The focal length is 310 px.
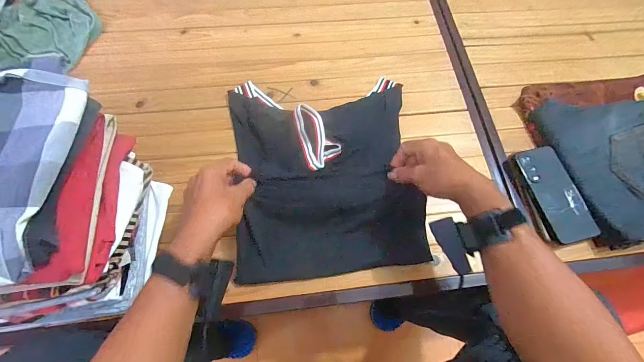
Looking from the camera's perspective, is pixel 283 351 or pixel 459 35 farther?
pixel 283 351

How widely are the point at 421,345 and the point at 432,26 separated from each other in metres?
0.730

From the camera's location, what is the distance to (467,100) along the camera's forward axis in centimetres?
59.6

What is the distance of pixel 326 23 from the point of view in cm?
66.4

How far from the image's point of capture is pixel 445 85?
61.2 centimetres

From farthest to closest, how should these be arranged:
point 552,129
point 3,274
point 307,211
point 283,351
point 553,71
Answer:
1. point 283,351
2. point 553,71
3. point 552,129
4. point 307,211
5. point 3,274

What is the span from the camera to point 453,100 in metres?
0.599

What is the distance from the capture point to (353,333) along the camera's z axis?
767 millimetres

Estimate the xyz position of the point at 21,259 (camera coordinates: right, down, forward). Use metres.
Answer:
(-0.254, 0.066, 0.261)

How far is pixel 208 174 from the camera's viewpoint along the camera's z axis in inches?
14.86

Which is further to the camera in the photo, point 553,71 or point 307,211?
point 553,71

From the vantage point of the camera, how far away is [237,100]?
1.884ft

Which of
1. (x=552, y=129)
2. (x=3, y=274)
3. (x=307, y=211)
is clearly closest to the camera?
(x=3, y=274)

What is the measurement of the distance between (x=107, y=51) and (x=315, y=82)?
1.382ft

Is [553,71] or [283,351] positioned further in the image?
[283,351]

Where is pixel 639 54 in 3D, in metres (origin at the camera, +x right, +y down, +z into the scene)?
(0.700, -0.279, 0.671)

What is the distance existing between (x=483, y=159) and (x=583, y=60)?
14.65 inches

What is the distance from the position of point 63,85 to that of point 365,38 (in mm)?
535

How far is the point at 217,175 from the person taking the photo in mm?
381

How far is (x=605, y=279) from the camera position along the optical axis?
962 mm

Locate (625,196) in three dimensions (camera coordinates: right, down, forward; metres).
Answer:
(0.493, 0.025, 0.495)

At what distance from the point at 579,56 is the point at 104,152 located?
2.973 ft

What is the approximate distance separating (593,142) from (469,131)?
8.07 inches
